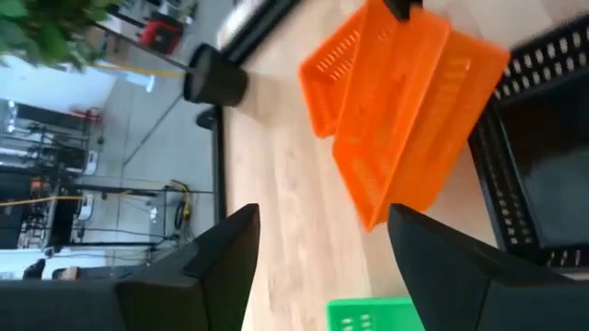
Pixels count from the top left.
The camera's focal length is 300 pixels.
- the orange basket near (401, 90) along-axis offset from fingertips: 17.2 centimetres.
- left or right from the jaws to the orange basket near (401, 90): Right.
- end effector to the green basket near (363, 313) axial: 13.8 centimetres.
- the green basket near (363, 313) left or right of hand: Right.
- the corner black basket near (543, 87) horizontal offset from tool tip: Right by 19.0 centimetres.
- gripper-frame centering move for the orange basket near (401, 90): Right by 8.1 centimetres, then up by 3.0 centimetres.
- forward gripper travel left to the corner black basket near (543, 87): 15.2 centimetres.
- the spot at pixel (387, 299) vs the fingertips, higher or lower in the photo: Lower.
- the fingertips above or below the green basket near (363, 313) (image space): Above.
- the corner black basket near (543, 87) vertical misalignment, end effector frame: Up by 3.5 centimetres.
